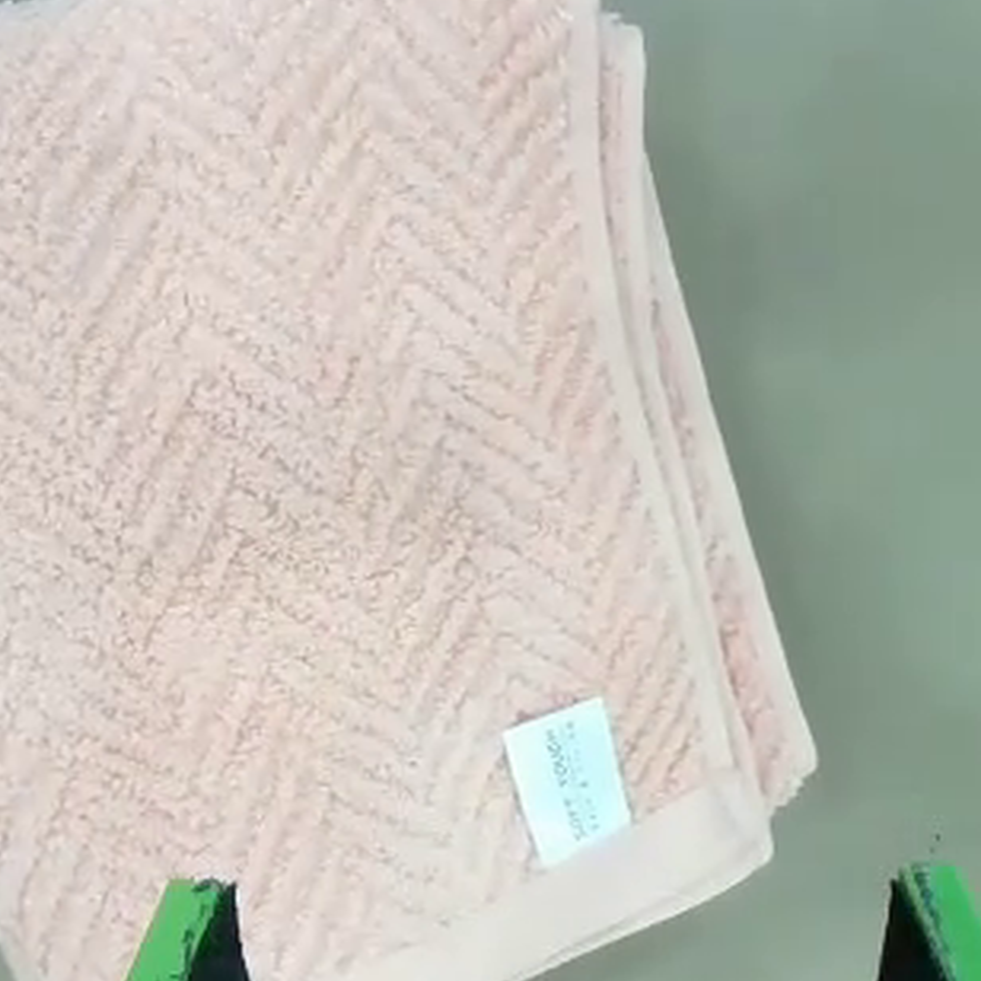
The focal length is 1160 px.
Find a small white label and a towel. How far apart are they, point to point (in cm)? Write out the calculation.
Small white label: at (571, 778), depth: about 27.5 cm
Towel: at (272, 418), depth: about 24.0 cm
Gap in the image plane: about 10.4 cm
Depth gap = 27.5 - 24.0 = 3.5 cm
Distance = sqrt(gap in the image plane^2 + depth gap^2) = sqrt(10.4^2 + 3.5^2) = 11.0 cm
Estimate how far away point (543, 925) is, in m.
0.273
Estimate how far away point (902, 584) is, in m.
0.388
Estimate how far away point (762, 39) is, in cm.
35.2
